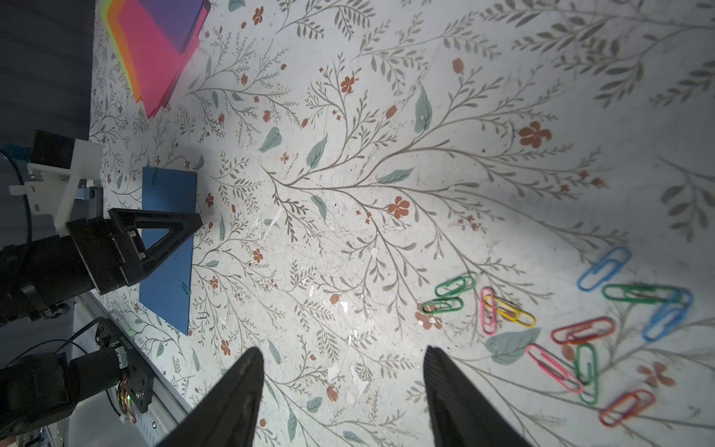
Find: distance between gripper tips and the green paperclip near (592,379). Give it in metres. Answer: 0.142 metres
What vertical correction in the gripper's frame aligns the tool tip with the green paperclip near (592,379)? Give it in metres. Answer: down by 0.045 metres
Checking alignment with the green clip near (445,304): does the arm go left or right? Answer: right
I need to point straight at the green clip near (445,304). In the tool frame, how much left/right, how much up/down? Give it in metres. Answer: right by 0.066 metres / down by 0.037 metres
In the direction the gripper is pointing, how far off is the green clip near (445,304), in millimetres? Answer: 66 millimetres
